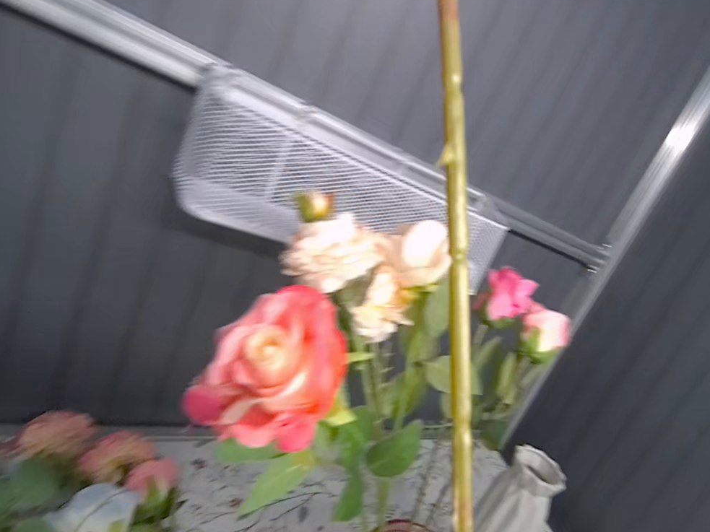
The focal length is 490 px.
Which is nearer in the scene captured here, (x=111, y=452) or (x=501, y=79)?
(x=111, y=452)

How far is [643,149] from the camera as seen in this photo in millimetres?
837

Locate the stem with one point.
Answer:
[453, 238]

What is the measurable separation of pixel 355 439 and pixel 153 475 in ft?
1.232

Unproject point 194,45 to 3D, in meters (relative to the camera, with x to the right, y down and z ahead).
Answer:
(-0.153, -0.208, 0.558)

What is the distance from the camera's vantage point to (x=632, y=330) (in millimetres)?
848

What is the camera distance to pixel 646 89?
0.771m

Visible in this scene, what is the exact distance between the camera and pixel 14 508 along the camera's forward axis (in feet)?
1.637

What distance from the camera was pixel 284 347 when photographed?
238 mm

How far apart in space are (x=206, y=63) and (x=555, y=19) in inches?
18.16

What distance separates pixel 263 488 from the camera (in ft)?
0.976

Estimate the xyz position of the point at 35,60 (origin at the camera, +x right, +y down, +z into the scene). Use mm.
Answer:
(-281, -174, 533)

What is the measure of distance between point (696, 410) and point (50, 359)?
0.943 metres

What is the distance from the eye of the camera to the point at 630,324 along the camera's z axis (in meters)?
0.855

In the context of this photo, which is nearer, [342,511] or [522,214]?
[342,511]

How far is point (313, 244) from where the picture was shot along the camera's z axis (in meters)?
0.360

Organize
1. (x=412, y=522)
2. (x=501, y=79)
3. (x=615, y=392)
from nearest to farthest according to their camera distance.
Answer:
1. (x=412, y=522)
2. (x=501, y=79)
3. (x=615, y=392)

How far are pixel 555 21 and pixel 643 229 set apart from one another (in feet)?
1.424
